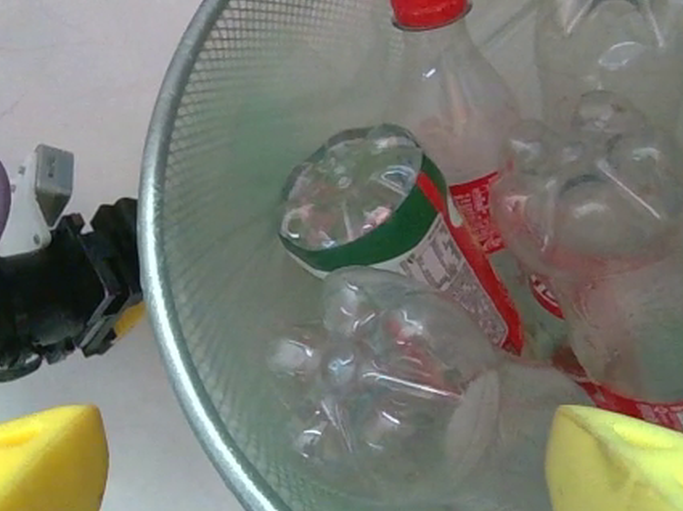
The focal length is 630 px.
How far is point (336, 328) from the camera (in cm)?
18.3
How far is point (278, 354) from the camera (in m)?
0.187
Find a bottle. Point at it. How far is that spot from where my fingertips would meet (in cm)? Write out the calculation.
Where the fingertips would meet: pixel (327, 437), depth ≈ 9.4 cm
Bottle: pixel (408, 412), depth ≈ 16.7 cm
Forward = object depth − fingertip depth = 16.7 − 9.4 = 7.3 cm
Right of the fingertips ≈ 2.3 cm
Down from the fingertips ≈ 1.9 cm
Distance = √(forward² + right² + down²) = √(7.3² + 2.3² + 1.9²) = 7.9 cm
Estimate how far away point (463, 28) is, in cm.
25.5
